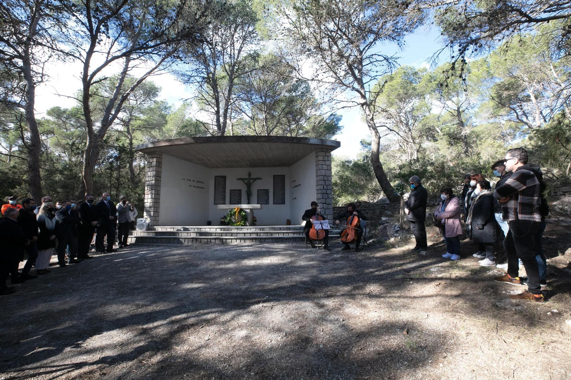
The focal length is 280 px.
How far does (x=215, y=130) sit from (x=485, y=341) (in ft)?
62.4

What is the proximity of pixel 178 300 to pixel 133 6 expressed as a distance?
9.24 meters

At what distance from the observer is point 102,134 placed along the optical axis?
375 inches

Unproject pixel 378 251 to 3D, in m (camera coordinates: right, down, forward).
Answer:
(2.01, 1.31, 6.02)

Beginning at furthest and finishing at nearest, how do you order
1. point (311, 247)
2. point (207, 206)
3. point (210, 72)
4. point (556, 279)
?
1. point (210, 72)
2. point (207, 206)
3. point (311, 247)
4. point (556, 279)

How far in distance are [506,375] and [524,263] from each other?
56.9 inches

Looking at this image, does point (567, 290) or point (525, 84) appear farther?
point (525, 84)

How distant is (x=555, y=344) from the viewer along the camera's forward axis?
6.92ft

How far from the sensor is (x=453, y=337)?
7.51 feet

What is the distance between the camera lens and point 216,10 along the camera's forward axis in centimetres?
1177

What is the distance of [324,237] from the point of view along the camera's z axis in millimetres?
6480

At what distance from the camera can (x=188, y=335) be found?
250 cm

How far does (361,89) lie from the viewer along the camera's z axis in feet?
37.3

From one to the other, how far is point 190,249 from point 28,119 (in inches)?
280

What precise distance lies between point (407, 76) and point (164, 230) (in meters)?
18.1

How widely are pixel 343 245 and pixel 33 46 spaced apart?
8.36 m

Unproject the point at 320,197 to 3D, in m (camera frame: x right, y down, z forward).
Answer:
(1.11, 0.25, 8.84)

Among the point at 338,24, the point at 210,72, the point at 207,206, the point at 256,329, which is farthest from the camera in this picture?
the point at 210,72

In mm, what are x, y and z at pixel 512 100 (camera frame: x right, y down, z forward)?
(12265, -4820, 15086)

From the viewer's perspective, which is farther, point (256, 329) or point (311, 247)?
point (311, 247)

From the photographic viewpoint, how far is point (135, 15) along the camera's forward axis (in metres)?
7.22

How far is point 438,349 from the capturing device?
7.04 feet

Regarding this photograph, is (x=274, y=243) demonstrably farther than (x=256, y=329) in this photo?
Yes
